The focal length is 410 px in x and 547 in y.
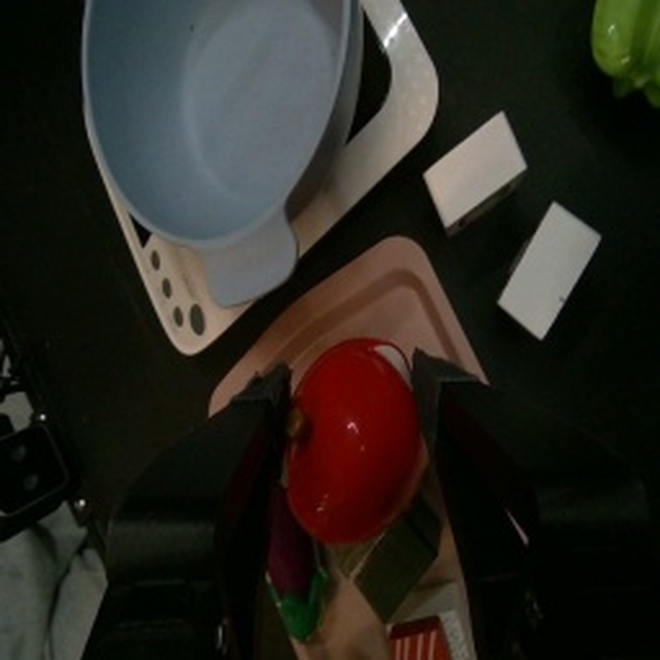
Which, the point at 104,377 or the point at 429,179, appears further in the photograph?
the point at 104,377

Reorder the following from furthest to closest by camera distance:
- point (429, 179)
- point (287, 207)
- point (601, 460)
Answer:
point (429, 179), point (287, 207), point (601, 460)

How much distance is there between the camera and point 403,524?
0.18 metres

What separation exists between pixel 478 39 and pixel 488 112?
2.7cm

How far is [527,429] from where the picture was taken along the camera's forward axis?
89 millimetres

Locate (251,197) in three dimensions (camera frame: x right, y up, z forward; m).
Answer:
(-0.038, 0.046, 0.190)

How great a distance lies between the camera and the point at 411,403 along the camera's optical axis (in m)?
0.13

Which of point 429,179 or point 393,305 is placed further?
point 393,305

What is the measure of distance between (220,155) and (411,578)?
0.17 metres

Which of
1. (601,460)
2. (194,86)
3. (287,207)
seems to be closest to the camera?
(601,460)

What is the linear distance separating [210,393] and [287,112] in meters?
0.14

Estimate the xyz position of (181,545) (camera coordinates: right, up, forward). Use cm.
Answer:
(-2.6, -2.8, 7.0)

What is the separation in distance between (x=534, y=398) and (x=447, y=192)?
8.5 cm

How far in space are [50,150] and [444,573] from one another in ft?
1.12

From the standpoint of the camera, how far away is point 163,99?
19.3cm

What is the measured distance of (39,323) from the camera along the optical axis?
30.7 cm

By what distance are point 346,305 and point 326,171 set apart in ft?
0.23

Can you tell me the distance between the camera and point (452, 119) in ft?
0.65

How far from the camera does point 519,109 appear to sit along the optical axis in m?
0.19

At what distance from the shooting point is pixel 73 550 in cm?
29.9

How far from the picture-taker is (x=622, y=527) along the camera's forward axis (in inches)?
2.77

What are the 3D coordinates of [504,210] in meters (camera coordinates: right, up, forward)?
(0.082, 0.042, 0.191)

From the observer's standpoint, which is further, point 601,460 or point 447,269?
point 447,269
